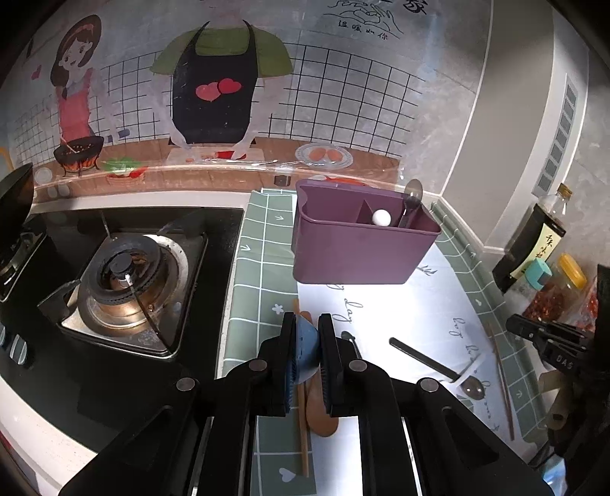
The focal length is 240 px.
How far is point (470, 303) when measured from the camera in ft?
1.08

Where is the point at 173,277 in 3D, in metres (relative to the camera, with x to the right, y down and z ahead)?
(-0.172, 0.026, 0.271)

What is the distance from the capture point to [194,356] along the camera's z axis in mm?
206

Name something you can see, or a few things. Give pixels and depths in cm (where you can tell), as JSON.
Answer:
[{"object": "soy sauce bottle", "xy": [534, 244]}, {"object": "gas stove", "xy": [122, 282], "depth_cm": 21.8}, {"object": "blue spoon", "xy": [305, 345], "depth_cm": 10.6}, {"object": "metal spoon", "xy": [412, 198], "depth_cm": 31.2}, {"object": "purple divided holder", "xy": [358, 244], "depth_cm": 26.6}, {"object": "wooden spoon", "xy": [320, 412]}]

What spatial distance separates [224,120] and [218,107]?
0.03 meters

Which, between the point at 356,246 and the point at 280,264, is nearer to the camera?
the point at 356,246

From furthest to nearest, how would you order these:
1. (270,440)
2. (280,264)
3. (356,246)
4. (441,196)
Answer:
1. (441,196)
2. (280,264)
3. (356,246)
4. (270,440)

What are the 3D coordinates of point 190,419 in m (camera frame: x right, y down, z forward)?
(-0.034, 0.047, 0.050)

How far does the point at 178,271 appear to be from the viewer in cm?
28.0

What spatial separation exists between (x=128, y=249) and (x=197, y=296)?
12.6 centimetres

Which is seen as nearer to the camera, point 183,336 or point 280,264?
point 183,336

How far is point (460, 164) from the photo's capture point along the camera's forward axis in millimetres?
432

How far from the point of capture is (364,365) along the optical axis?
0.259ft

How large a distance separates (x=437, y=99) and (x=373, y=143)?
184 millimetres

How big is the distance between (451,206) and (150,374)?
2.093ft

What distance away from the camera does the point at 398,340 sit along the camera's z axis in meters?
0.26

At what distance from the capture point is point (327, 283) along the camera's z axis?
316mm

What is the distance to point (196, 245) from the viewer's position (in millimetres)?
313
